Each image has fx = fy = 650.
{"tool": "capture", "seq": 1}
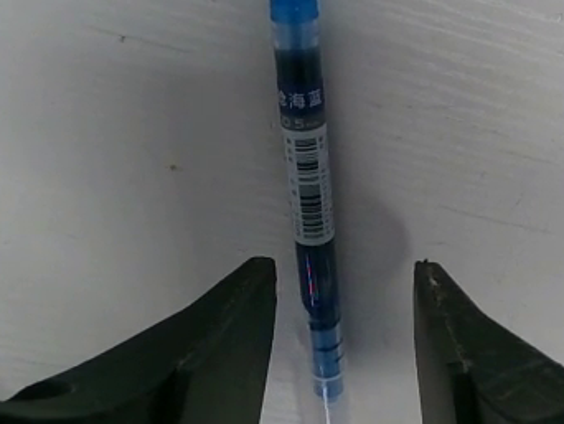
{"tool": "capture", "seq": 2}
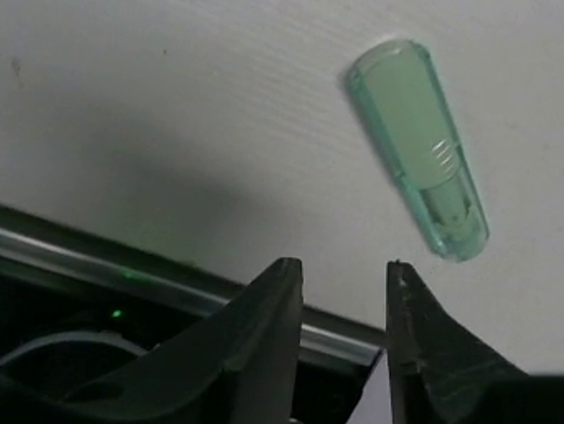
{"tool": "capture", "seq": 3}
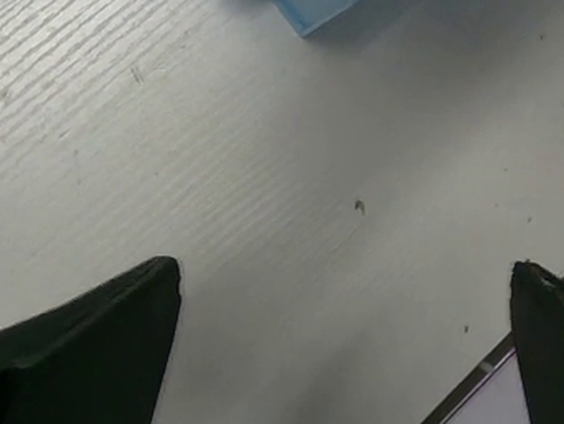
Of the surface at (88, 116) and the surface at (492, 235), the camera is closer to the surface at (88, 116).
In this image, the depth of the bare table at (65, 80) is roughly two hundred sixty-one millimetres.
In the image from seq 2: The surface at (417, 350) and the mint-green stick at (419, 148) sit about one hundred thirty-five millimetres from each other.
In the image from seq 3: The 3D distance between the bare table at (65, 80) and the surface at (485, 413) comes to two hundred forty-one millimetres.
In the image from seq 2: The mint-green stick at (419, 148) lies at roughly two hundred fifteen millimetres from the camera.
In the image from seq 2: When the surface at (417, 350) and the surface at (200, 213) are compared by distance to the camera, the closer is the surface at (417, 350).
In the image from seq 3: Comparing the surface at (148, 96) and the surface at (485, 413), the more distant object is the surface at (485, 413).
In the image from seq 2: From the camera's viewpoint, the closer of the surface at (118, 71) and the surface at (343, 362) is the surface at (118, 71).
